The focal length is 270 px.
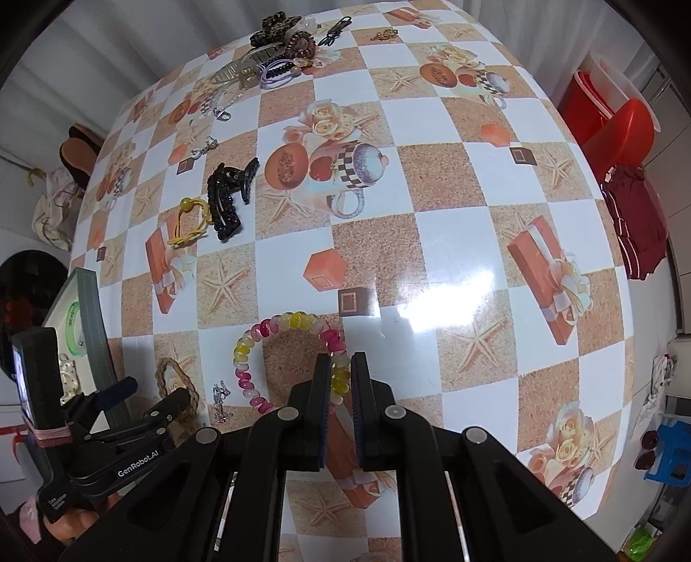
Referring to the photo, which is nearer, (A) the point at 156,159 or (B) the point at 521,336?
(B) the point at 521,336

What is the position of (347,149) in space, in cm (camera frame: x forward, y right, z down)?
(20.8, 0.8, -12.7)

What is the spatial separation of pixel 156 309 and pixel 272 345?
13.7 centimetres

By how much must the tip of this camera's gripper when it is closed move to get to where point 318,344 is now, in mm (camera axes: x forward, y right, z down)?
(60, -16, -1)

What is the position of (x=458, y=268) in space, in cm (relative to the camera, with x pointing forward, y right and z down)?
(17.9, 8.7, -1.9)

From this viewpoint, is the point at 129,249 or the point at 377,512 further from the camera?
the point at 129,249

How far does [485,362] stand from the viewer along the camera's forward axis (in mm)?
167

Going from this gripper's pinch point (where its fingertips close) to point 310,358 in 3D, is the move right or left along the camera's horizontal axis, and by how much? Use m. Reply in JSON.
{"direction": "left", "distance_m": 0.022}

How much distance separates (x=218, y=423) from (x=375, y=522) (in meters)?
0.16

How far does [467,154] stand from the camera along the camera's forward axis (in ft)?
0.62

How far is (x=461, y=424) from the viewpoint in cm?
16.3

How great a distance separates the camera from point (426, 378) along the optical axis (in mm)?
173

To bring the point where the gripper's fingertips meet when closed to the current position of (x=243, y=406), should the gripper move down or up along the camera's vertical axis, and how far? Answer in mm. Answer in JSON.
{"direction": "down", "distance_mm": 54}

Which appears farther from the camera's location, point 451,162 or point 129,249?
point 129,249

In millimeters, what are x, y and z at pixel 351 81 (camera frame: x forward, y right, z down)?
(222, 14, -234)

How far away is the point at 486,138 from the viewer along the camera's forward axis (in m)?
0.19

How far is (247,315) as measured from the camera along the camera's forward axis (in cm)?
20.3

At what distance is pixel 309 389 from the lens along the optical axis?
0.10 m

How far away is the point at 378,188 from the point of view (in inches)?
7.79

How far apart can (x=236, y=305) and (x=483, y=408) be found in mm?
207

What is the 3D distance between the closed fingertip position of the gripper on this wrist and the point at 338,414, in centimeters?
7.1

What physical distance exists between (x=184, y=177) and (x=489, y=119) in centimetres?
32.9

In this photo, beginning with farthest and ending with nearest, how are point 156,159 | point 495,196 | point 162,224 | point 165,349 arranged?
point 156,159, point 162,224, point 165,349, point 495,196

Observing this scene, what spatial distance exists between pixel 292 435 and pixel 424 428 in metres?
0.04

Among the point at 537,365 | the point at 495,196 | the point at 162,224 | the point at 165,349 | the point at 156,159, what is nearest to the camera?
the point at 537,365

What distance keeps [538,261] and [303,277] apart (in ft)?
0.62

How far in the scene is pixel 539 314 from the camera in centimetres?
16.2
